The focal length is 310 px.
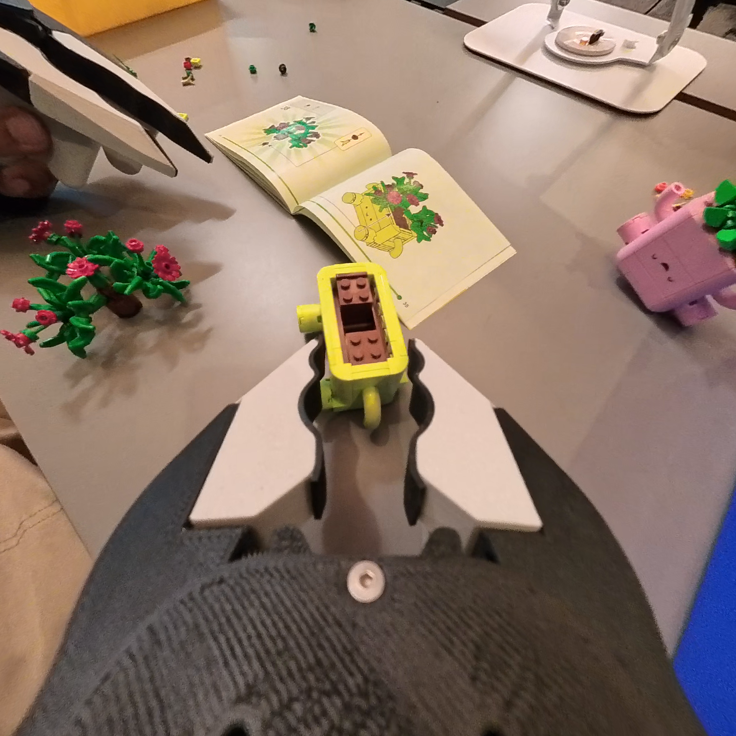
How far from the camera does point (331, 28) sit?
1.219 feet

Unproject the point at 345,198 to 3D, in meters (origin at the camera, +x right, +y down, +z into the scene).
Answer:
(-0.015, -0.115, 0.210)

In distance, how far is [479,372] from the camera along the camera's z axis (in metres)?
0.180

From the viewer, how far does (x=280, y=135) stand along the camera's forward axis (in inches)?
10.05

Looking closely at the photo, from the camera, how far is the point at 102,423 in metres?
0.166

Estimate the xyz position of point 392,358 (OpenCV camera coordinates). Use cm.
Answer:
(1.1, -0.4, 13.4)

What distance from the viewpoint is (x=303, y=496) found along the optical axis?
69mm

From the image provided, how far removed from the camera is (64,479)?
0.153 metres

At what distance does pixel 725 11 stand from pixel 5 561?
10.383 ft

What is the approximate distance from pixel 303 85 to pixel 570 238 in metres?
0.302

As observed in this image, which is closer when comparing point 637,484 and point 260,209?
point 637,484

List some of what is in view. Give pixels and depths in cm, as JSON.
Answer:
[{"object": "grey table", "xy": [557, 358], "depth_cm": 18.4}, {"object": "lime-green lego pot", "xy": [360, 342], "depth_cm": 13.9}]

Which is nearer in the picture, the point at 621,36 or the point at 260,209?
the point at 260,209

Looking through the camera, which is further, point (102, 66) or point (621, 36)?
point (621, 36)

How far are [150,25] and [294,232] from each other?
15.84 inches

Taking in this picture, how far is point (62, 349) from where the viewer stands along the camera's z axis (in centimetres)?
18.4

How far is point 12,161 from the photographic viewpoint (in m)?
0.195

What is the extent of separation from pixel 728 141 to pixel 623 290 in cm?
22.7
